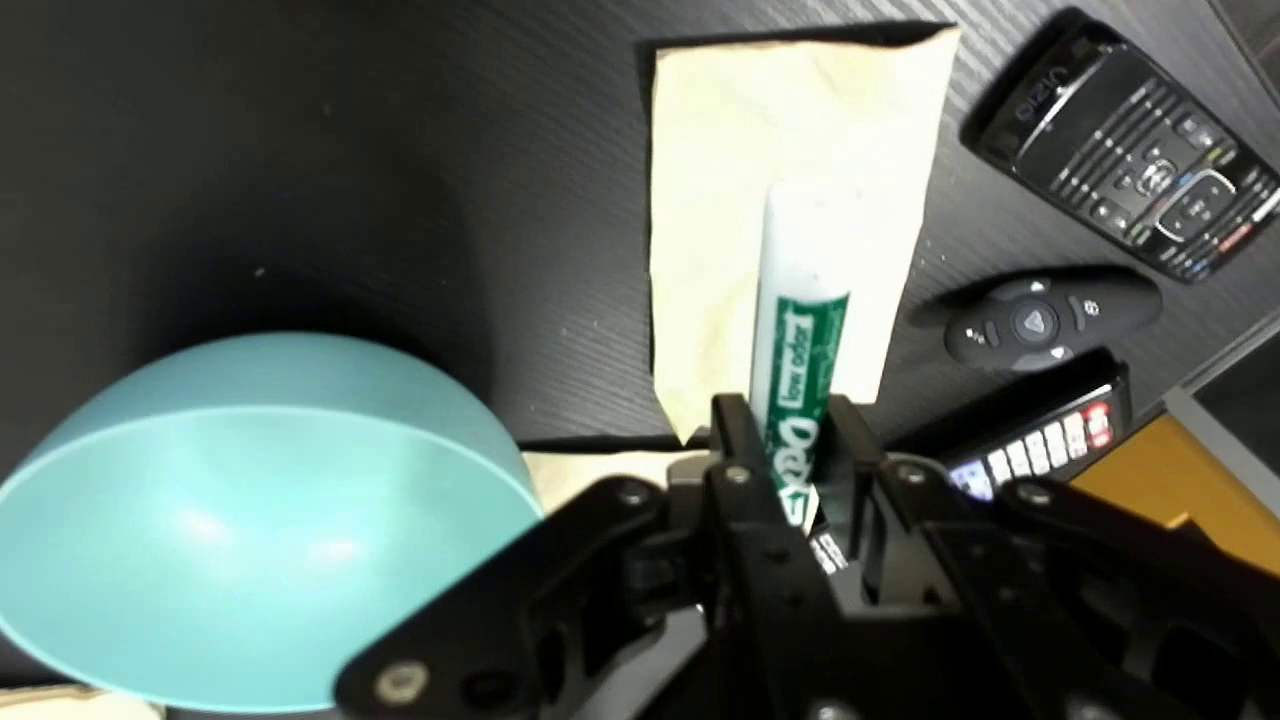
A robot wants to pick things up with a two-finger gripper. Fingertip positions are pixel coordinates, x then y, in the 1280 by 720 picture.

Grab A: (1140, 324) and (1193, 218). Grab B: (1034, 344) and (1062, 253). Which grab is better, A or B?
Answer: B

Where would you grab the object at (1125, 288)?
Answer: [[977, 371], [1020, 247]]

